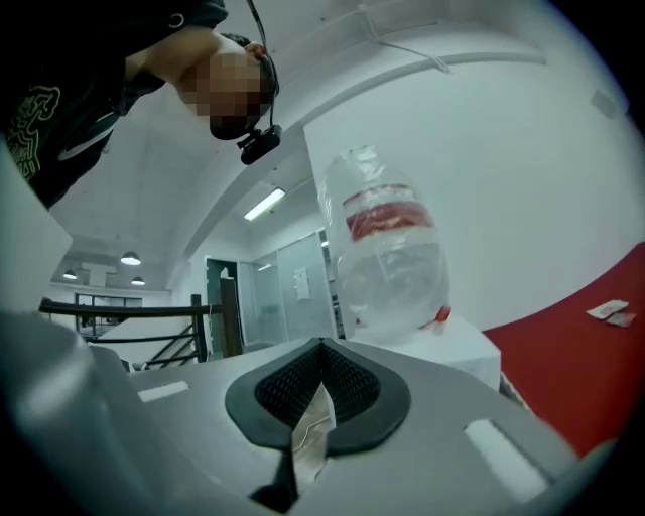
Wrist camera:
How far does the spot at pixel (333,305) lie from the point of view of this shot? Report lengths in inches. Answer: 110 inches
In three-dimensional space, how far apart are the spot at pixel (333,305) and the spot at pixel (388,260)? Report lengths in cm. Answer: 269 centimeters
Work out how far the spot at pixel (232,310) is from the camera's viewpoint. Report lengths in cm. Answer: 125 centimeters
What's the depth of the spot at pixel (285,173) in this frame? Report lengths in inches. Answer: 98 inches
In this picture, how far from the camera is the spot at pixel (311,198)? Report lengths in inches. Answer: 126 inches
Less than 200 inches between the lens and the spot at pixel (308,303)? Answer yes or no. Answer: Yes
